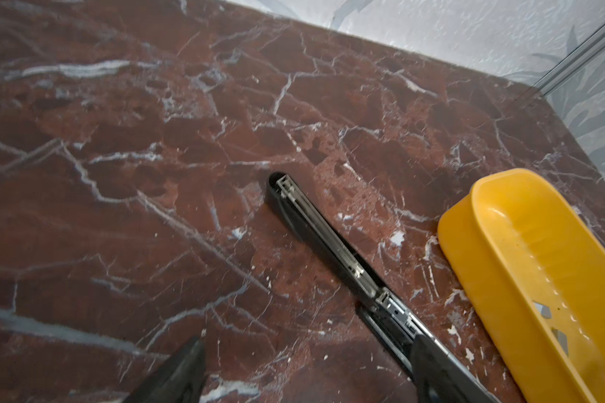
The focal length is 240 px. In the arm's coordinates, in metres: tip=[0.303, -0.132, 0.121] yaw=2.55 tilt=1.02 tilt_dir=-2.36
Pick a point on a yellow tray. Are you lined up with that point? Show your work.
Yellow tray: at (546, 286)
Going straight down, the gripper lands at: (261, 358)
Error right in the image: about 0.353 m
Error up in the image: about 0.070 m
Image right, in the arm's axes = (cos(yaw), sin(yaw)) = (cos(2.55), sin(2.55)) = (-0.830, 0.558)
Image up, in the arm's axes = (-sin(yaw), cos(yaw)) = (-0.558, -0.830)
Move = error right * image right + error up * image up = 0.353 * (-0.830, 0.558) + 0.070 * (-0.558, -0.830) = (-0.332, 0.139) m
Goal = tip + move = (0.303, -0.132) + (-0.332, 0.139) = (-0.029, 0.007) m
Length of the move = sqrt((-0.332)^2 + 0.139^2) = 0.360 m
Lined up (within 0.02 m)? 0.360 >= 0.02, so no
